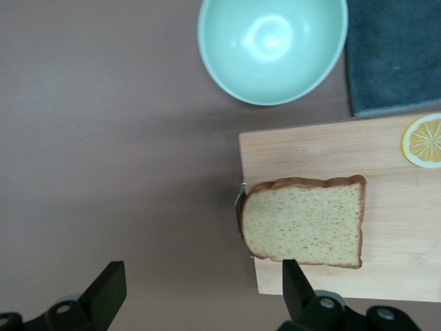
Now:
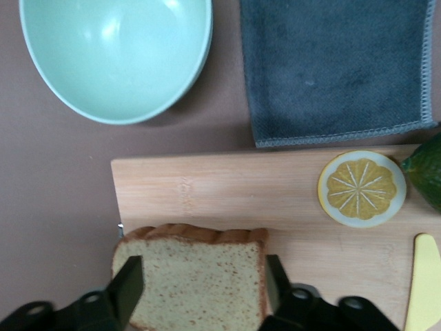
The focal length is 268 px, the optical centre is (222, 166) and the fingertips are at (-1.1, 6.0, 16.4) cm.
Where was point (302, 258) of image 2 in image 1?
[387, 195]
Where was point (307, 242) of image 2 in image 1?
[391, 182]
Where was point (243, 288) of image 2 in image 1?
[346, 218]
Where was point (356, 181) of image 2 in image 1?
[431, 135]
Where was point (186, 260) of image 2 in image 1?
[304, 201]
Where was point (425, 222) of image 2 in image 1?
out of view
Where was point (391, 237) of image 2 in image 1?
out of view
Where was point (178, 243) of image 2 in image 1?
[299, 189]
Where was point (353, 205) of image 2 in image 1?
[428, 152]
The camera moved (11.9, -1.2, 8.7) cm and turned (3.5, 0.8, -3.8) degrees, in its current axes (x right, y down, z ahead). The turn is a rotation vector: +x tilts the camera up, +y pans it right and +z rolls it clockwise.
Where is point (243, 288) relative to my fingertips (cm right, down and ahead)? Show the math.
In image 1: (346, 218)
Lens distortion: small
Without the rotation = (346, 218) rotated by (-3.5, -0.8, 3.8) degrees = (339, 243)
Disparity in x = 339 - 243 = 96 px
Pixels from centre = 339 - 222 = 117 px
Depth = (focal length * move right - pixels from centre * move ahead) / disparity = (268 * 11.9 - 117 * 8.7) / 96 = (3189.2 - 1017.9) / 96 = 2171.3 / 96 = 22.6 cm
Right of the camera = (x - centre x) * depth / focal length = (243 - 222) * 22.6 / 268 = 1.8 cm
Down from the camera = (y - centre y) * depth / focal length = (288 - 166) * 22.6 / 268 = 10.3 cm
From the fingertips = (right, down, depth) - fingertips = (1.8, 10.3, 22.6) - (-1.1, 6.0, 16.4) = (2.9, 4.3, 6.2) cm
If I closed now, would that point be between the fingertips? no
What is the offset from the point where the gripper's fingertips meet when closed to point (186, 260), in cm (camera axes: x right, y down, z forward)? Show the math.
In image 1: (304, 201)
Lens distortion: small
Without the rotation = (304, 201) rotated by (-3.5, -0.8, 3.8) degrees = (298, 223)
Disparity in x = 298 - 186 = 112 px
Pixels from centre = 298 - 222 = 76 px
Depth = (focal length * move right - pixels from centre * move ahead) / disparity = (268 * 11.9 - 76 * 8.7) / 112 = (3189.2 - 661.2) / 112 = 2528 / 112 = 22.6 cm
Right of the camera = (x - centre x) * depth / focal length = (186 - 222) * 22.6 / 268 = -3.0 cm
Down from the camera = (y - centre y) * depth / focal length = (260 - 166) * 22.6 / 268 = 7.9 cm
From the fingertips = (right, down, depth) - fingertips = (-3.0, 7.9, 22.6) - (-1.1, 6.0, 16.4) = (-1.9, 1.9, 6.2) cm
If I closed now, would that point be between the fingertips? no
